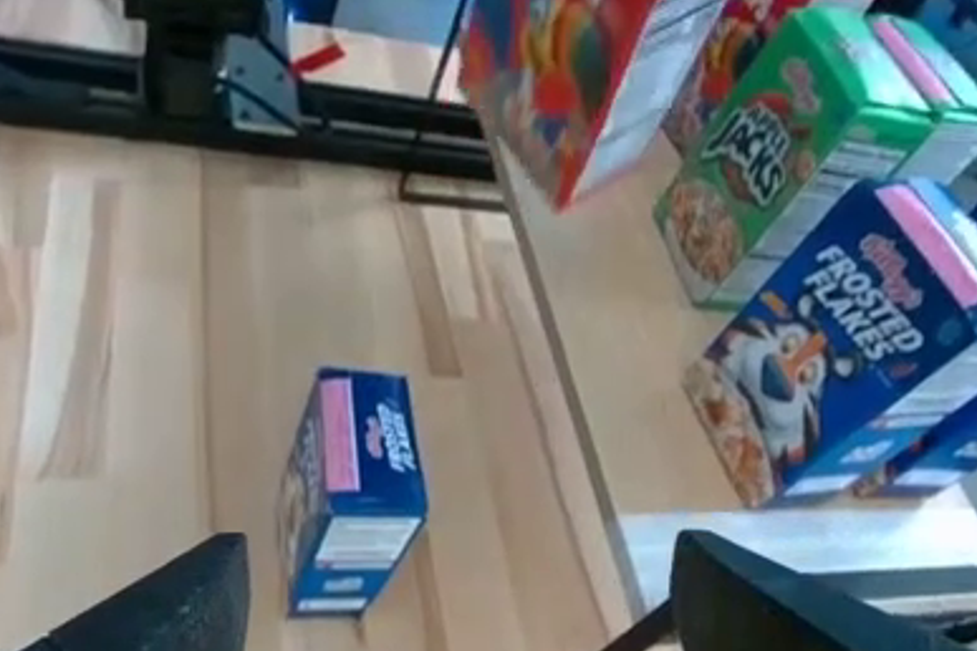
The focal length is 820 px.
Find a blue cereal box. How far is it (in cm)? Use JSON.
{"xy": [894, 319], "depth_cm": 27.8}
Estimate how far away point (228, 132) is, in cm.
59.5
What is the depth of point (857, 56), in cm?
33.5
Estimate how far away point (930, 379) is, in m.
0.271
